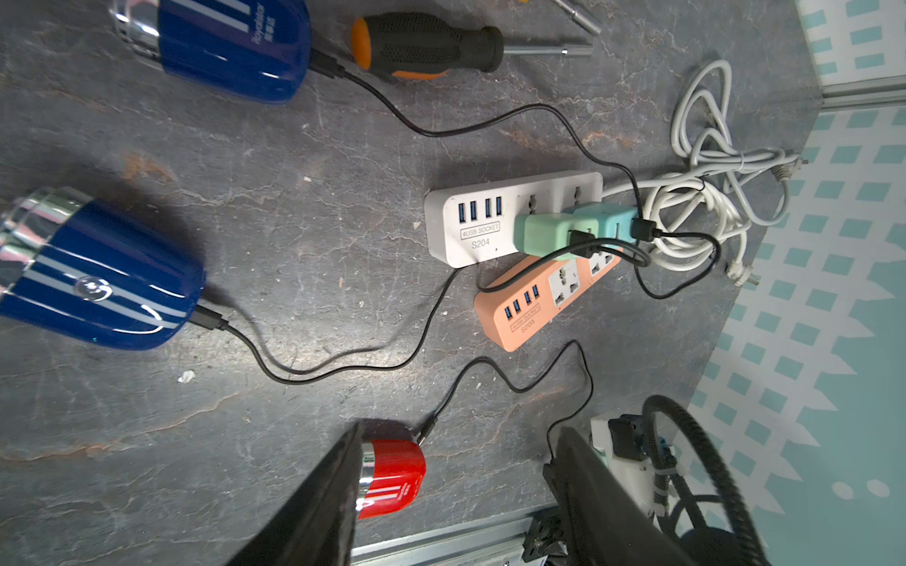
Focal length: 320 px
Question: How far does the orange power strip at (514, 311) sit from the gripper fingertips? Tell me briefly.
Answer: Looks like 0.178 metres.

Question: How far does the white power strip at (470, 215) sit from the gripper fingertips? Tell me briefly.
Answer: Looks like 0.153 metres.

Question: How far does the green adapter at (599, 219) sit from the gripper fingertips? Tell me briefly.
Answer: Looks like 0.190 metres.

